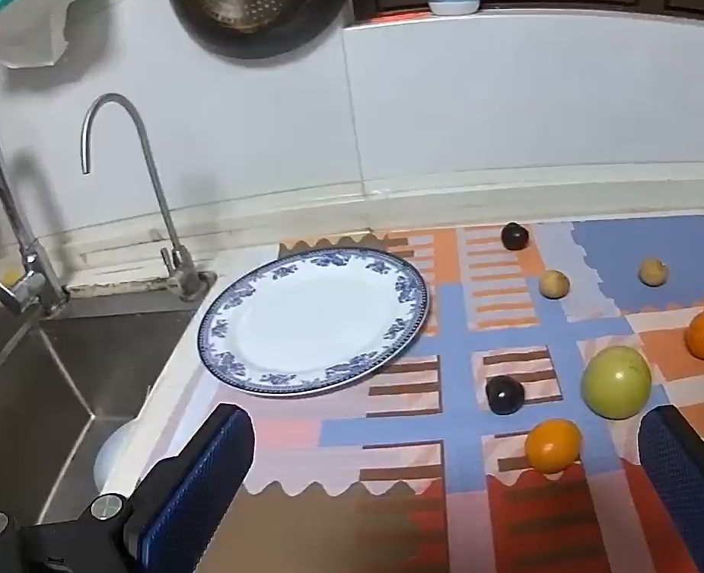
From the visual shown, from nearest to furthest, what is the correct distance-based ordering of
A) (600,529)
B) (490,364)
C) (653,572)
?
(653,572) < (600,529) < (490,364)

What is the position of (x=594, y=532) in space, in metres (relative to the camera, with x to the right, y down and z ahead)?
(0.126, 0.138, 0.206)

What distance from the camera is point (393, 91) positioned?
48.8cm

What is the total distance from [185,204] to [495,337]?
0.443 metres

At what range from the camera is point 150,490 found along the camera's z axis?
76 millimetres

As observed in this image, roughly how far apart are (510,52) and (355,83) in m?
0.175

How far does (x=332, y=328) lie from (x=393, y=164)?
8.91 inches

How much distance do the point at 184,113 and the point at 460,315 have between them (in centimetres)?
41.1

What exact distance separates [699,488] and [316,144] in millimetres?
525

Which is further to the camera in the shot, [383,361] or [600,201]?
[600,201]

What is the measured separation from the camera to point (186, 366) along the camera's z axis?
41.2 centimetres

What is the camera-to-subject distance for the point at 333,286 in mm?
470

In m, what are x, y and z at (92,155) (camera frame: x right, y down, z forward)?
(-0.379, -0.177, 0.576)

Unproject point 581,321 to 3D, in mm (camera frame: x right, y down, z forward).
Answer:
(190, 31, 355)

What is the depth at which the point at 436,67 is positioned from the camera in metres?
0.466

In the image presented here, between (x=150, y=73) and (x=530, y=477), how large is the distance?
1.911 ft

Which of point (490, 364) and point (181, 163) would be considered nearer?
point (490, 364)

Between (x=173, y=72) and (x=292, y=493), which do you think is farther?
(x=173, y=72)

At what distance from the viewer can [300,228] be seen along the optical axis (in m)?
0.580

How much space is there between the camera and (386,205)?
0.550m

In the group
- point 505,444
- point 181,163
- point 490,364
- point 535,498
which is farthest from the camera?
point 181,163

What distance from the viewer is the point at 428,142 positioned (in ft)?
1.690

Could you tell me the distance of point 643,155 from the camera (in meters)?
0.477
